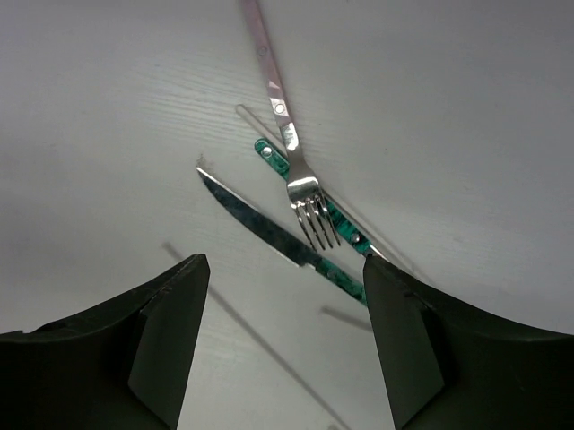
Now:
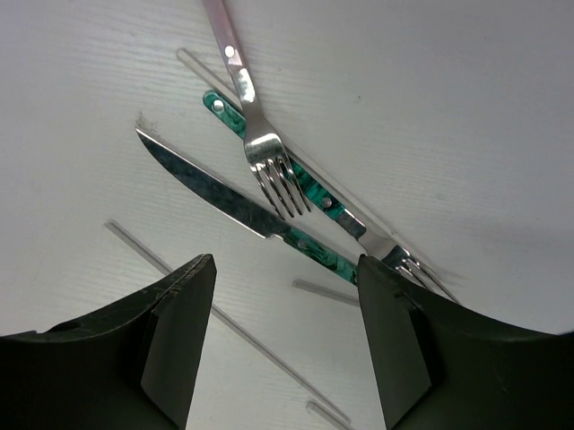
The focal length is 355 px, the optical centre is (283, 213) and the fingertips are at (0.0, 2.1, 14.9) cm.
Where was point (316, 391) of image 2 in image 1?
[336, 416]
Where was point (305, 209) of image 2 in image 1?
[335, 242]
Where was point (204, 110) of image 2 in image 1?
[254, 154]
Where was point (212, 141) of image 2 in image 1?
[259, 181]
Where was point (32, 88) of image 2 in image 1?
[118, 131]
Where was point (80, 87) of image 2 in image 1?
[155, 131]
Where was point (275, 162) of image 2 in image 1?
[312, 201]
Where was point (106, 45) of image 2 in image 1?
[180, 100]
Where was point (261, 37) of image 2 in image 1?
[306, 98]
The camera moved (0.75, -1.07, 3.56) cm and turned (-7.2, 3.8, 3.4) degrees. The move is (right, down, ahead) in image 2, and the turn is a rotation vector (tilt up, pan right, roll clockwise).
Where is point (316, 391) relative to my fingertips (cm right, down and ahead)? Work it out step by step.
Match in image 1: (336, 416)
Lens distortion: small
Corrected for the turn = (336, 416) rotated by (7.2, -3.8, -3.4) degrees = (320, 357)
Shift in y = 357 - 391 = -34 px
Pixels from centre = 357 - 213 = 144 px
Depth = (focal length × move down - pixels from centre × move ahead) / shift = (355 × (-1.07) - 144 × 3.56) / (-34) = (-379.85 - 512.64) / (-34) = -892.49 / (-34) = 26.2 cm
Right of the camera ≈ 2.4 cm
Down from the camera ≈ 13.3 cm
From the fingertips = (right, down, depth) - fingertips = (2.4, 13.3, 26.2) - (0.0, 2.1, 14.9) = (2.4, 11.2, 11.3) cm
Would the fingertips close on that exact spot? no
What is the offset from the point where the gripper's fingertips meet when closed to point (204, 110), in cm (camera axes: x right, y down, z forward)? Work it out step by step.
Match in image 1: (254, 154)
Lens distortion: small
Corrected for the turn = (254, 154) rotated by (7.2, -3.8, -3.4) degrees = (224, 109)
Shift in x = 224 - 204 = 20 px
Pixels from centre = 224 - 283 = -59 px
Depth = (focal length × move right - pixels from centre × move ahead) / shift = (355 × 0.75 - (-59) × 3.56) / 20 = (266.25 - (-210.04)) / 20 = 476.29 / 20 = 23.8 cm
Right of the camera = (x - centre x) × depth / focal length = (204 - 283) × 23.8 / 355 = -5.3 cm
Down from the camera = (y - centre y) × depth / focal length = (110 - 213) × 23.8 / 355 = -6.9 cm
From the fingertips = (right, down, depth) - fingertips = (-5.3, -6.9, 23.8) - (0.0, 2.1, 14.9) = (-5.3, -9.0, 8.9) cm
Would the fingertips close on that exact spot? no
